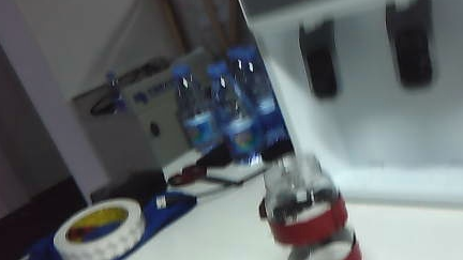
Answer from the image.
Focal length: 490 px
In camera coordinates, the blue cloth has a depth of 718 mm.
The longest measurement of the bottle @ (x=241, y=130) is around 165 mm.
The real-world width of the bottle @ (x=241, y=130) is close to 60 mm.
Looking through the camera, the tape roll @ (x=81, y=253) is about 615 mm away.
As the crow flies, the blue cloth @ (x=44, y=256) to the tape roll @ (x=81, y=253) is 147 mm.
